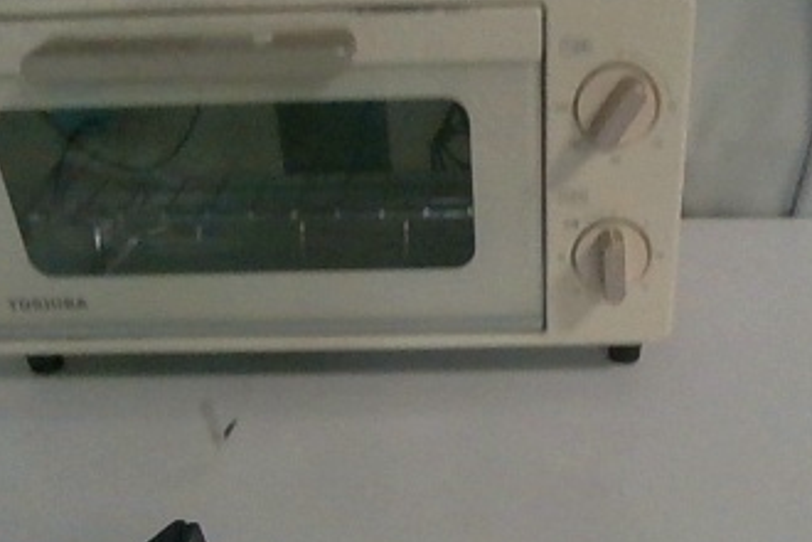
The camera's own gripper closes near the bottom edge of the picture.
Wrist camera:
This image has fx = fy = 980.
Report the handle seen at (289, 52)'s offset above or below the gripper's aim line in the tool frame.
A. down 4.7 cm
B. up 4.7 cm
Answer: A.
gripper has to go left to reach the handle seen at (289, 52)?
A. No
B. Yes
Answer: B.
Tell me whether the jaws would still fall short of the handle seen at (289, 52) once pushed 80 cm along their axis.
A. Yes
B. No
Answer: B.
